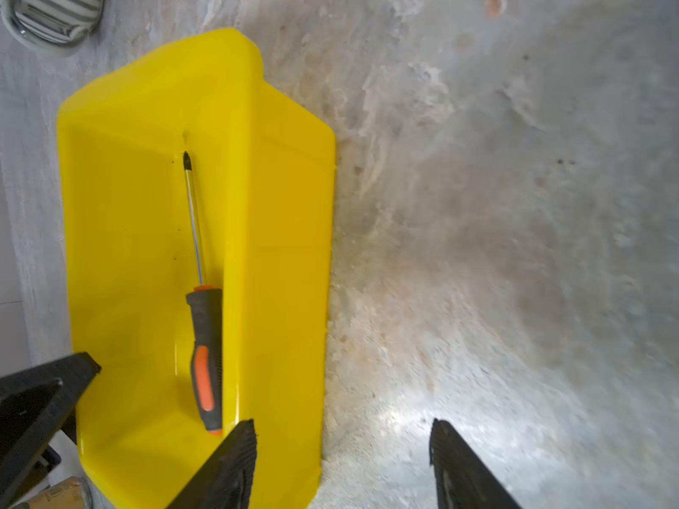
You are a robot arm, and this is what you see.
**how far away is the bin located at column 125, row 221 from the screwdriver located at column 204, row 344
A) 0.113 m B) 0.228 m**
A) 0.113 m

**What depth would a depth sensor at the camera report for the screwdriver located at column 204, row 344?
A) 0.410 m B) 0.194 m**
B) 0.194 m

**Checking: how far is the spot at pixel column 601, row 223 from my camera right now?
A) 0.031 m B) 0.110 m C) 0.059 m D) 0.017 m**
B) 0.110 m

**Compare the depth of the bin located at column 125, row 221 and the spot at pixel column 640, row 419. Which is farther?
A) the bin located at column 125, row 221 B) the spot at pixel column 640, row 419**
A) the bin located at column 125, row 221

**How far away from the viewer does the spot at pixel column 118, row 29 sit?
A) 0.299 m B) 0.144 m C) 0.069 m D) 0.624 m**
A) 0.299 m

